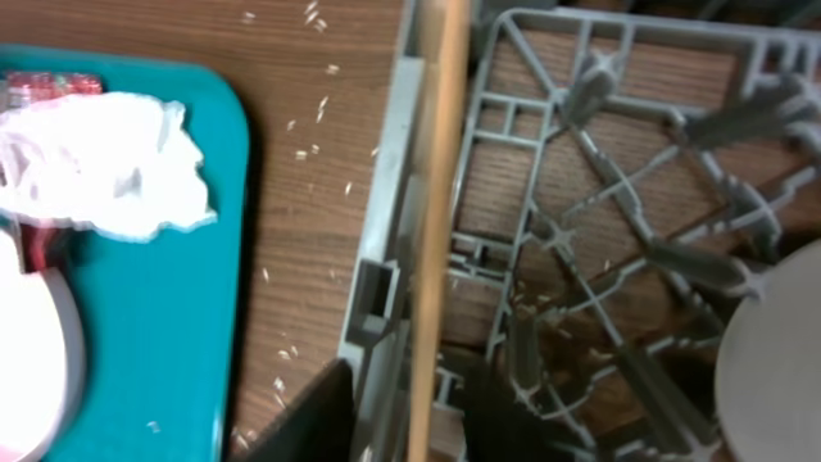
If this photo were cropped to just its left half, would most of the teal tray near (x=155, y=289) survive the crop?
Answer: Yes
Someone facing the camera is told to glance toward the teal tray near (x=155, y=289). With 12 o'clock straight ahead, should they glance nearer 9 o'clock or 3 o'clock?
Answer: 3 o'clock
